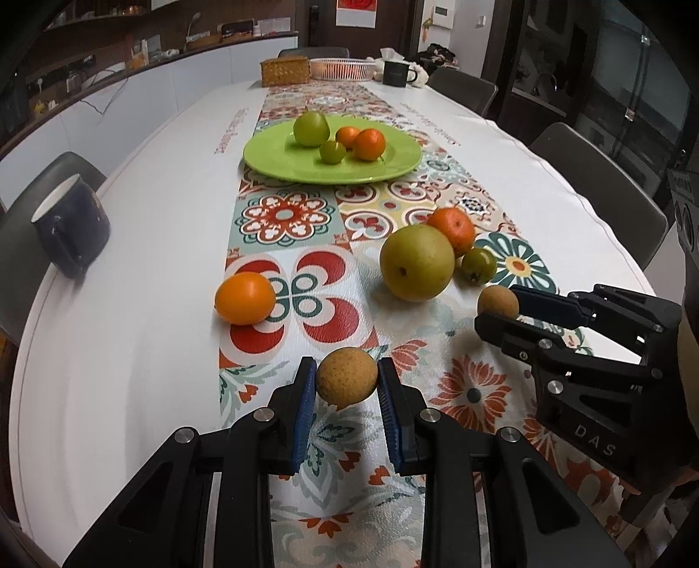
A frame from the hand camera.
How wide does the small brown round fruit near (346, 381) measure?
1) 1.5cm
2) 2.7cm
2

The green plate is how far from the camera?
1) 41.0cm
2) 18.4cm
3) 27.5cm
3

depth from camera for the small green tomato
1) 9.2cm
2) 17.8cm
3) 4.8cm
2

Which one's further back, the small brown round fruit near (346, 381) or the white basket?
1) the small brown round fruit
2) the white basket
2

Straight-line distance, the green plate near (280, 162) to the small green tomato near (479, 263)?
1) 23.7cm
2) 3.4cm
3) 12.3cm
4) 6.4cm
1

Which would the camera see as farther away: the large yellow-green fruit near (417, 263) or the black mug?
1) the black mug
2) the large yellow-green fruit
1

